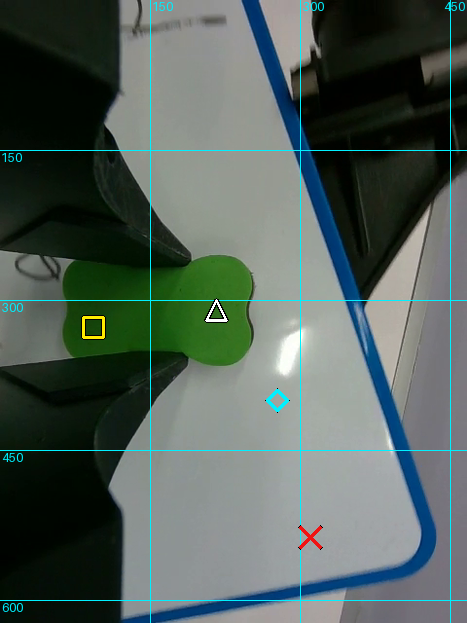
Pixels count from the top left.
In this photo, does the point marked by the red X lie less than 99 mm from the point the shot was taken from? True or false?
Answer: false
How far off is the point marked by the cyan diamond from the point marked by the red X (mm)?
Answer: about 54 mm
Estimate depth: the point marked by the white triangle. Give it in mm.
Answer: about 137 mm
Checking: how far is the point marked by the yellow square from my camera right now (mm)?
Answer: about 138 mm
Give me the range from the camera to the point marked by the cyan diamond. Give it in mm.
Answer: about 146 mm
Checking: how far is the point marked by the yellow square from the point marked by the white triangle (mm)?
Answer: about 45 mm
